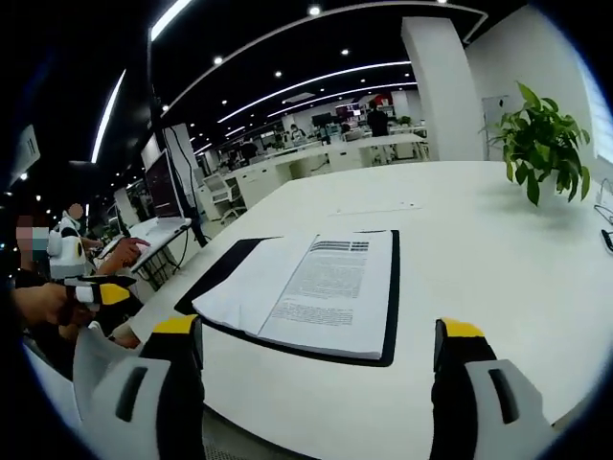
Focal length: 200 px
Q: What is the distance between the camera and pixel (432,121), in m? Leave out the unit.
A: 2.013
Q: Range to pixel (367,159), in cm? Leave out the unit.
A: 270.8
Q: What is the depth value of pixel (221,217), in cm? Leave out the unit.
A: 333.5
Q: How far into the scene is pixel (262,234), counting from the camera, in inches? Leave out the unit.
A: 24.8
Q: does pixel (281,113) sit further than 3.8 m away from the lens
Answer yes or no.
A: Yes
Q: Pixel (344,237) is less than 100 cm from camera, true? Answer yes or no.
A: Yes
